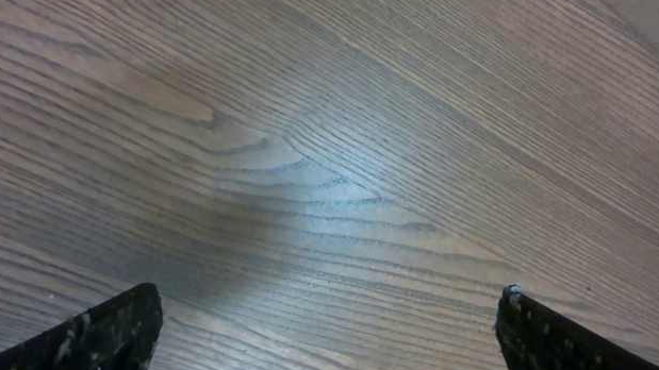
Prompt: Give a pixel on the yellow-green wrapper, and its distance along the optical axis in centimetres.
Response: no yellow-green wrapper in this image

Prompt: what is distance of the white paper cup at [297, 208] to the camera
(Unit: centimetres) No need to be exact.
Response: not in this picture

